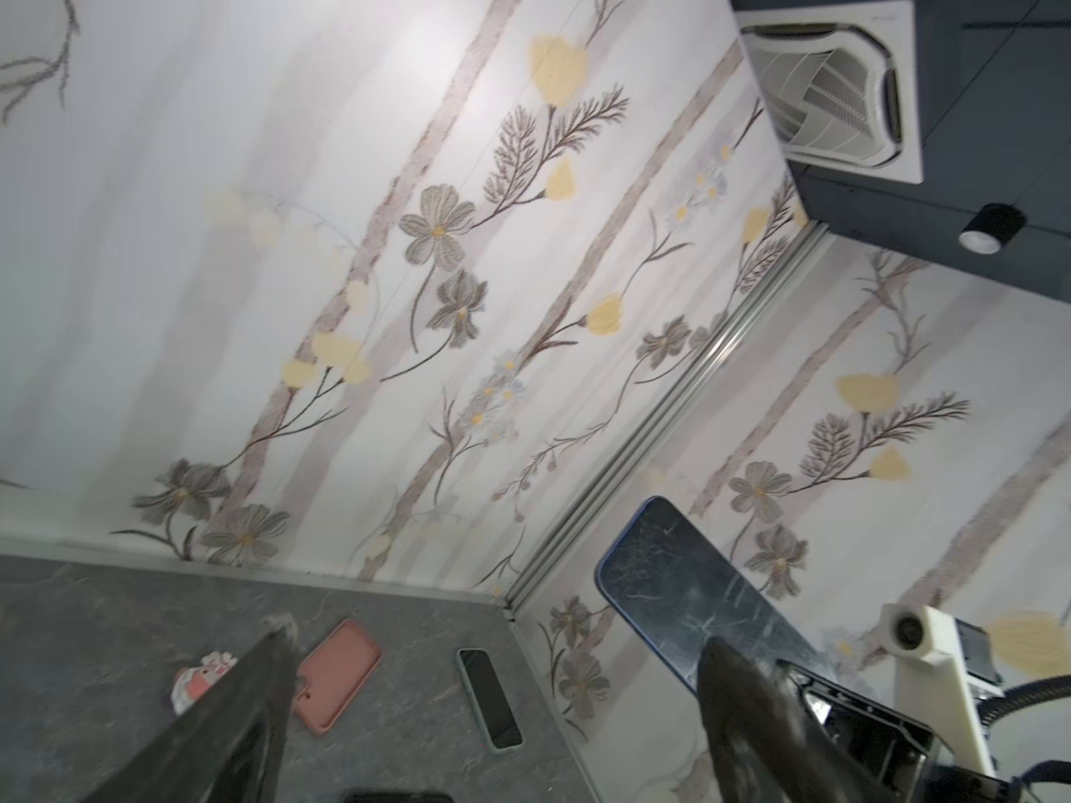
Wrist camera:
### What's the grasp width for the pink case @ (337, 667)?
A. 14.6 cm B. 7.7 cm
B.

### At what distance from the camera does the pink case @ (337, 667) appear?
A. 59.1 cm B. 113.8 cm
A.

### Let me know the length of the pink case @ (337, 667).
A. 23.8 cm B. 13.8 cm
B.

